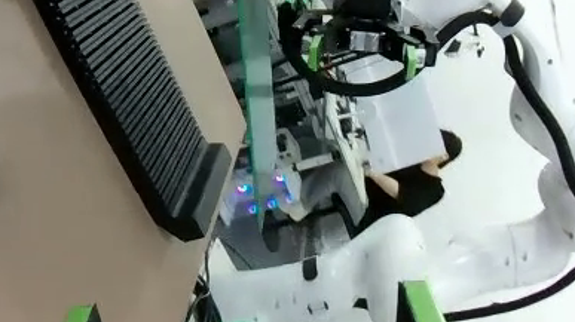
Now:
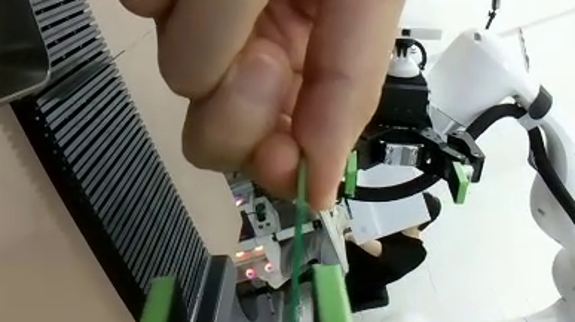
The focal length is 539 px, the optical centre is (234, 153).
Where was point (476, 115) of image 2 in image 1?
[448, 19]
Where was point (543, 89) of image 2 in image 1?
[515, 1]
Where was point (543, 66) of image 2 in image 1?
[568, 15]
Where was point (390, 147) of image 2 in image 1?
[354, 34]
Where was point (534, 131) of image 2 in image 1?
[508, 39]
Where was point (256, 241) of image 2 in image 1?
[277, 171]
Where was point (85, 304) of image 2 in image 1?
[86, 159]
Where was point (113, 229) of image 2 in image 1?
[114, 100]
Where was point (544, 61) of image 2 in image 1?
[570, 9]
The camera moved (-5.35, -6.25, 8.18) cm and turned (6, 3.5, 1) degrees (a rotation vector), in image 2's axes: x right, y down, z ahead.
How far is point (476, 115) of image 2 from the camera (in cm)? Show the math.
In image 1: (448, 19)
Lens distortion: too large to triangulate
Depth by eye ≈ 61.4 cm
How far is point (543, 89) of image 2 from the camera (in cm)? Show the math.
In image 1: (515, 1)
Lens distortion: too large to triangulate
Depth by eye ≈ 60.1 cm
